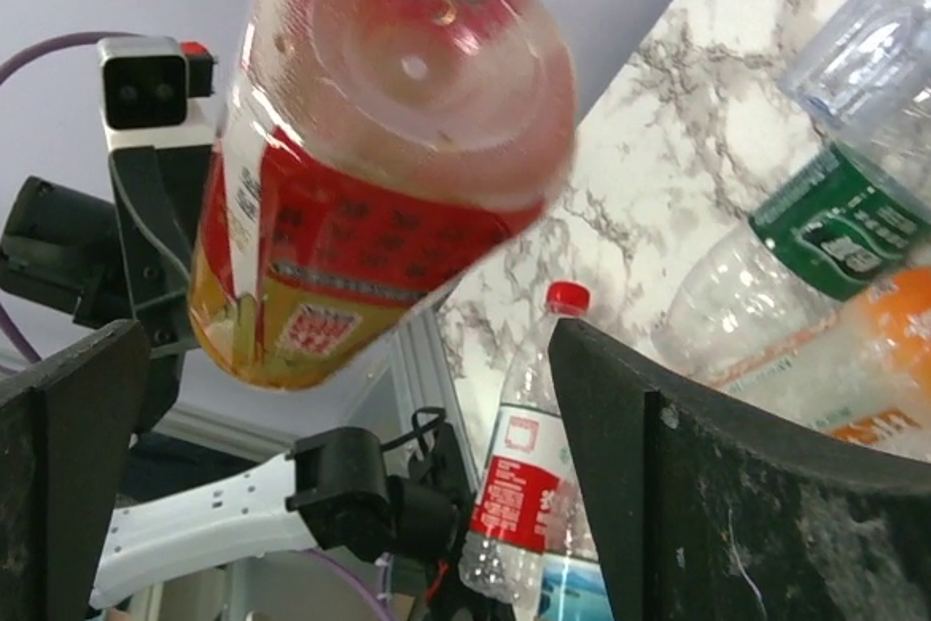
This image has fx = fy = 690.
Do I correct left or right to get aligned with the green label at column 841, row 228? Reply in plain English.

In this image, the green label at column 841, row 228 sits on the gripper's right.

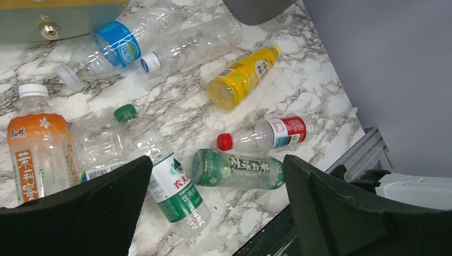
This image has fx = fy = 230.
Do I correct left or right to get aligned with the yellow bottle at column 231, row 86? Reply in plain English.

In this image, the yellow bottle at column 231, row 86 sits on the gripper's right.

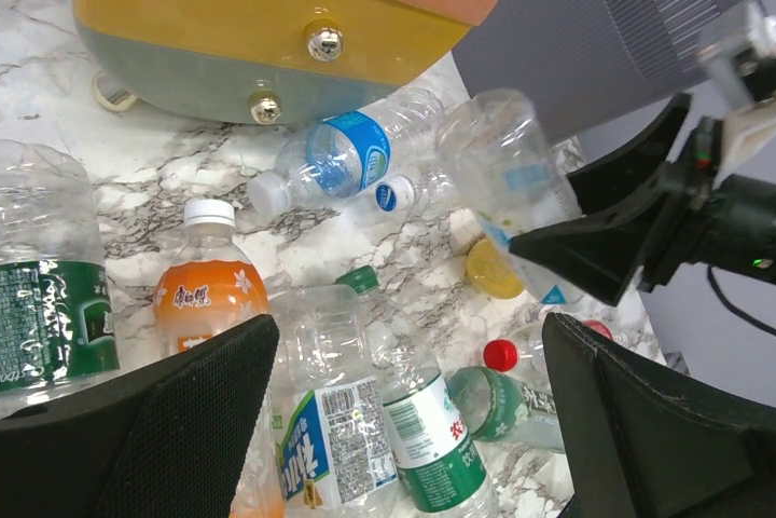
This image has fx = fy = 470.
Do I correct left or right to get aligned with the green label at column 41, row 312? Reply in plain English.

In this image, the green label at column 41, row 312 sits on the gripper's left.

